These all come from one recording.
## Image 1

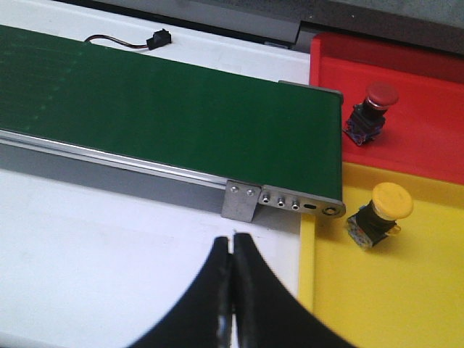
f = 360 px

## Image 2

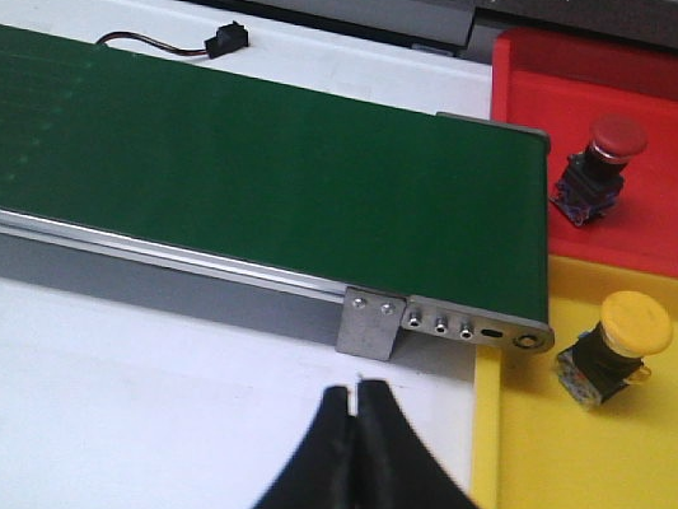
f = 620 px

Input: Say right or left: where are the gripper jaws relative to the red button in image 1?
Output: Left
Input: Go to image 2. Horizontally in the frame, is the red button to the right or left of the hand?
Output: Right
